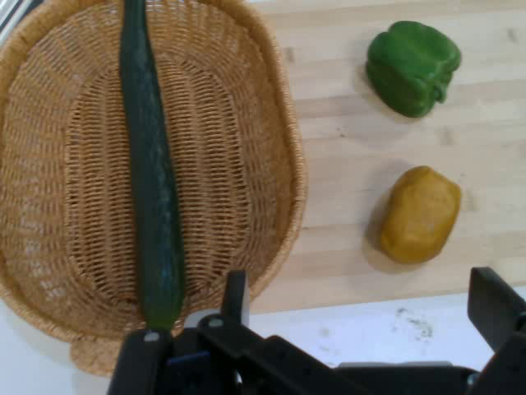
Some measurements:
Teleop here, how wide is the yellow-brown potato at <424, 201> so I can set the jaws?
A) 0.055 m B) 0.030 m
A)

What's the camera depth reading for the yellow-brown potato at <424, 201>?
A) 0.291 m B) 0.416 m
B)

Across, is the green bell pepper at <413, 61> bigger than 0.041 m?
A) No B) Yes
B)

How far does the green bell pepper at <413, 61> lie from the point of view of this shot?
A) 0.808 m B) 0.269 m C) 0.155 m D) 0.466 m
D)

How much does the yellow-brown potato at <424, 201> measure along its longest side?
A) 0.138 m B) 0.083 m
B)

